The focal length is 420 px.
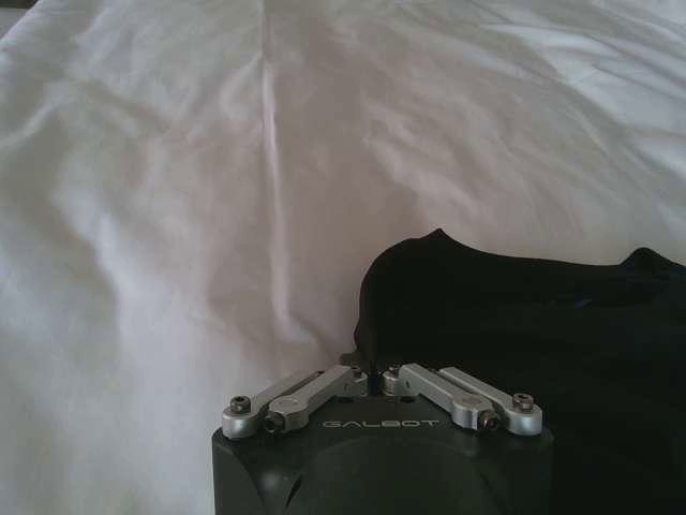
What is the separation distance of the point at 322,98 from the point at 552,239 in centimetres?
24.8

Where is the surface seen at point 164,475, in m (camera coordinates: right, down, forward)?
(-0.076, 0.089, 0.176)

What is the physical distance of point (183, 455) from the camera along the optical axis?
0.594 feet

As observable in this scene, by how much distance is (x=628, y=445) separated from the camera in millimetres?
190

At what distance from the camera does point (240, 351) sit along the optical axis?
0.212 meters

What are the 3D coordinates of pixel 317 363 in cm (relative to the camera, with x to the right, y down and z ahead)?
(-1.4, 5.0, 21.2)

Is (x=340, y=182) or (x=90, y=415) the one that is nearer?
(x=90, y=415)

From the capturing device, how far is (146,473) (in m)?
0.176

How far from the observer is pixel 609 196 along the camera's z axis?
352mm

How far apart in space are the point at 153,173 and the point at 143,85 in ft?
0.521

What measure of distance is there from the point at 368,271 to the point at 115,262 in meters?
0.150

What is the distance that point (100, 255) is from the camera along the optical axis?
0.253 m

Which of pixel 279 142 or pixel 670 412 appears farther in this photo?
pixel 279 142

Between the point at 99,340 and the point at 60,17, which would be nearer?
the point at 99,340

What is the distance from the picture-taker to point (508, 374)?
215mm

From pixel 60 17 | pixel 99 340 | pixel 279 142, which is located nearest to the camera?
pixel 99 340

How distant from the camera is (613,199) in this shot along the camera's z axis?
1.152 ft

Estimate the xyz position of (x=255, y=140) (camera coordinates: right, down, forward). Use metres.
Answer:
(-0.073, -0.101, 0.346)

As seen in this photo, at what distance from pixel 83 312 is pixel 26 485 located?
0.283 feet

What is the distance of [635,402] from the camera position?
20.5cm

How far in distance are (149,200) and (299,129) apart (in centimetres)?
14.1

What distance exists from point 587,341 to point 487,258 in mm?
75

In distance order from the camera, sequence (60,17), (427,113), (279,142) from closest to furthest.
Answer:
(279,142) < (427,113) < (60,17)
